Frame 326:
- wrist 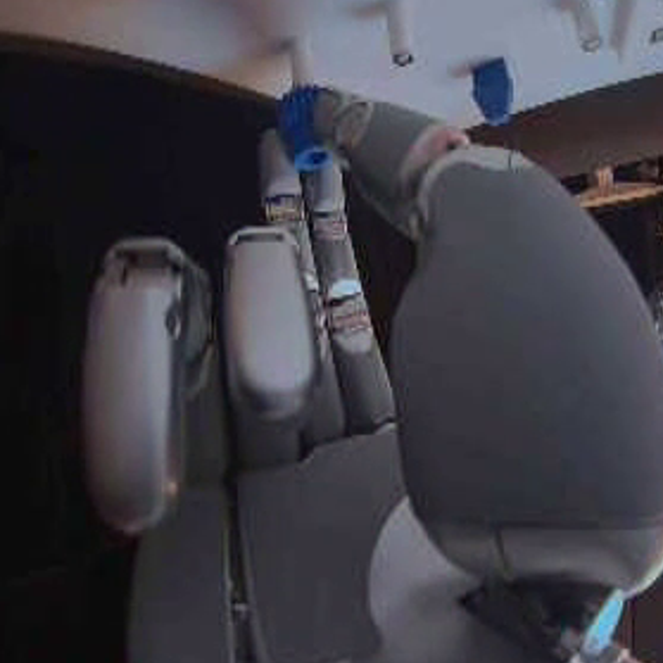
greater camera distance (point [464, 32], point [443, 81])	point [443, 81]
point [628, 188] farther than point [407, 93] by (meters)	0.742
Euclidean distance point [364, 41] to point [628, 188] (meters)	1.495
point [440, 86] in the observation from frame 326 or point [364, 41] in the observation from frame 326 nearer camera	point [364, 41] in the observation from frame 326
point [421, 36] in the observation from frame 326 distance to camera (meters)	0.100
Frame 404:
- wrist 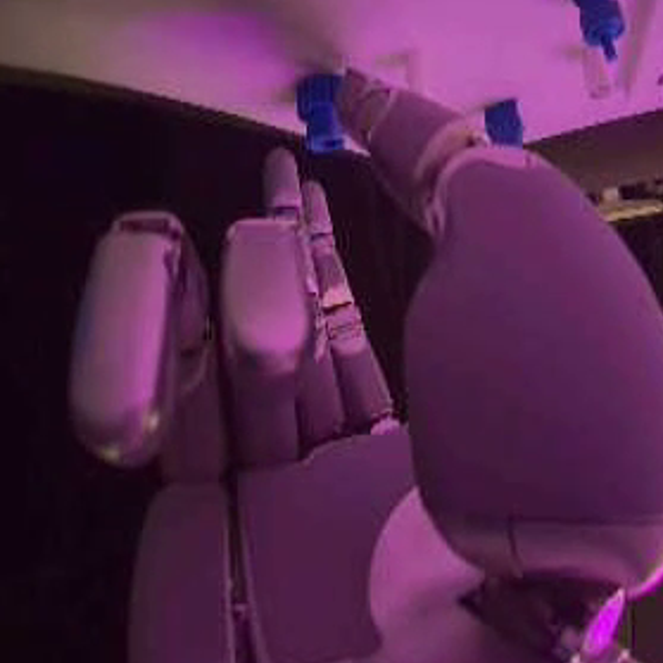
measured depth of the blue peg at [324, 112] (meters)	0.106
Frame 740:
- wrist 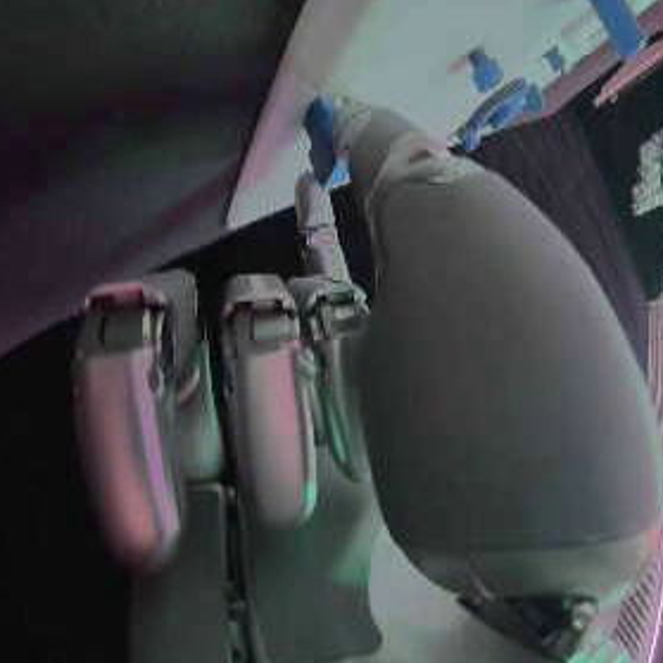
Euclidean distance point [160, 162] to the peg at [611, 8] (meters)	0.207
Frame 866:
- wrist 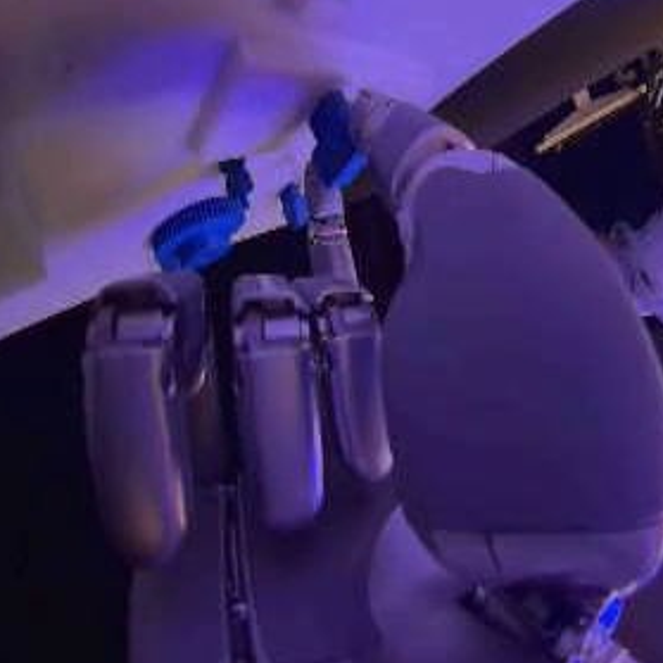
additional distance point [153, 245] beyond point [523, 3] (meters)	0.089
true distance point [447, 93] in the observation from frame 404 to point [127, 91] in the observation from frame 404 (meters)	0.136
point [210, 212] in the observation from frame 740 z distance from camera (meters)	0.171
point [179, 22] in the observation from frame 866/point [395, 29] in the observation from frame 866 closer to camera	point [179, 22] in the observation from frame 866
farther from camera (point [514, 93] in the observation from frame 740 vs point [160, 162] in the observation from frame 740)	point [514, 93] in the observation from frame 740
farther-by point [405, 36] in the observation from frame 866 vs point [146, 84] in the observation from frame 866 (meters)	0.025
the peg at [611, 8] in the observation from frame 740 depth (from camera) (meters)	0.072
